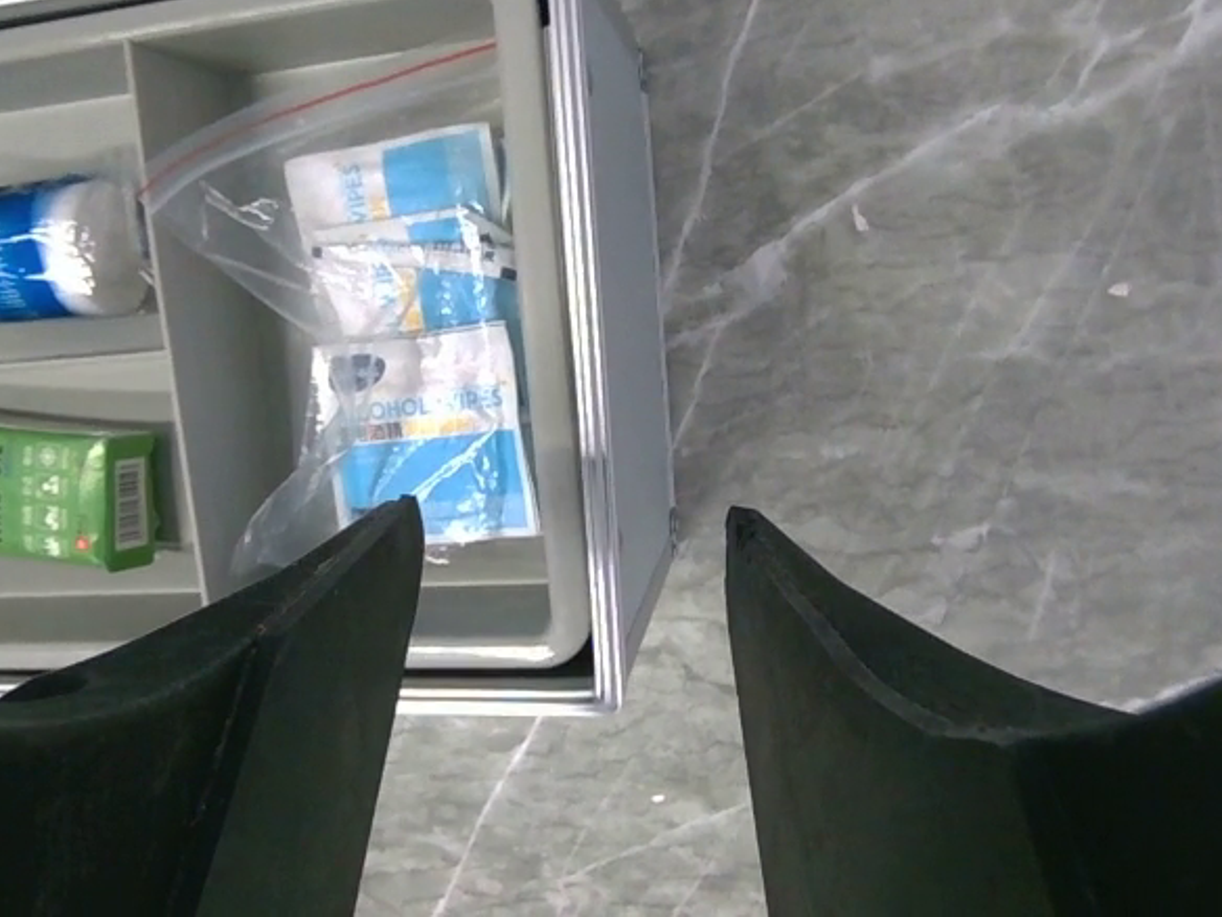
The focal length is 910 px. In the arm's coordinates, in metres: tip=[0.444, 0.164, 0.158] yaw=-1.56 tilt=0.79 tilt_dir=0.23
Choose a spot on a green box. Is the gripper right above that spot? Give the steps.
Green box: at (34, 482)
Where the gripper would land: (609, 486)
Gap right in the picture ≈ -0.146 m
Gap up in the picture ≈ -0.007 m
Picture right, in the arm's axes = (cos(yaw), sin(yaw)) = (cos(-1.56), sin(-1.56)) = (0.011, -1.000)
Picture up, in the arm's axes = (-sin(yaw), cos(yaw)) = (1.000, 0.011)
Move = gap right × picture right + gap up × picture up = -0.146 × (0.011, -1.000) + (-0.007) × (1.000, 0.011) = (-0.009, 0.146) m
Goal = tip + move = (0.444, 0.164) + (-0.009, 0.146) = (0.435, 0.310) m
Length of the move = √((-0.009)² + 0.146²) = 0.146 m
Lined up (within 0.02 m)? 0.146 ≥ 0.02, so no
